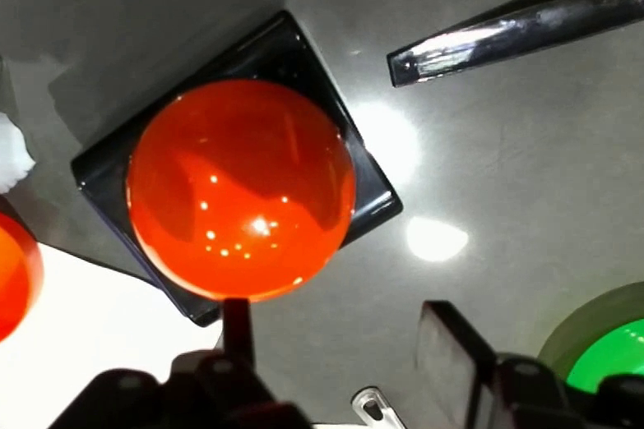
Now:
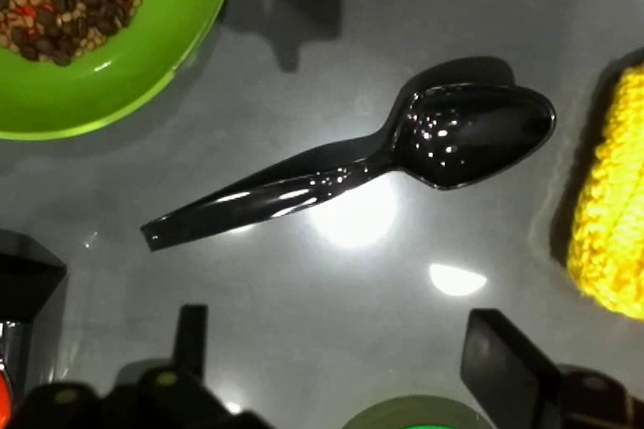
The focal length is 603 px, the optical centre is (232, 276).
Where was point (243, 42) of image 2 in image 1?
out of view
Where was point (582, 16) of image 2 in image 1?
out of view
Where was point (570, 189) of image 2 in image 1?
out of view
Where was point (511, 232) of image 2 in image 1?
out of view
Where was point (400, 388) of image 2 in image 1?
[642, 272]
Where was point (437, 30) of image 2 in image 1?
out of view
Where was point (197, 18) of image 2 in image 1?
out of view
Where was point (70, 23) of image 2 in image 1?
out of view
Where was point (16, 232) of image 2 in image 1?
hidden
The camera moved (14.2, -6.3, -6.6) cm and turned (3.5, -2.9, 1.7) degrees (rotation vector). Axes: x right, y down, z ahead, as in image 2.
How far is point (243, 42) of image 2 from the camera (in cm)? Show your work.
Same point in image 1: out of view, so can't triangulate
Estimated depth ≈ 32.2 cm
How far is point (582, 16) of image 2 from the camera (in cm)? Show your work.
Same point in image 1: out of view, so can't triangulate
Estimated depth ≈ 31.2 cm
